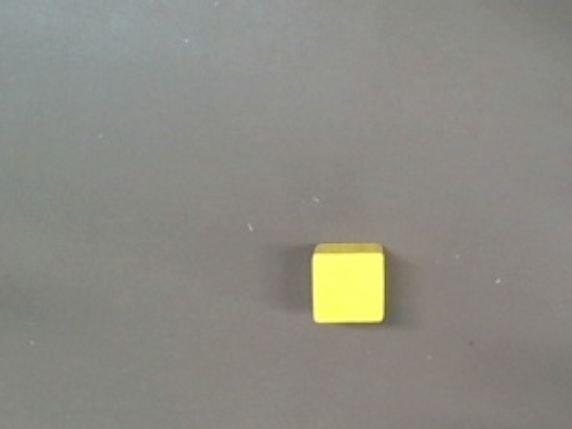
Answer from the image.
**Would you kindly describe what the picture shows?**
The picture shows a single bright yellow cube-shaped block with slightly rounded corners on a grey surface scattered with a few tiny specks.

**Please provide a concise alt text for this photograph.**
A yellow block rests on a plain grey surface.

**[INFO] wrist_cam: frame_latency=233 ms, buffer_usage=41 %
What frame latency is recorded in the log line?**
The recorded frame latency is 233 ms.

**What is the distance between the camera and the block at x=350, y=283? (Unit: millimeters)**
~517 millimeters

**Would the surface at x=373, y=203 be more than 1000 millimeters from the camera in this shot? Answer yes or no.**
No

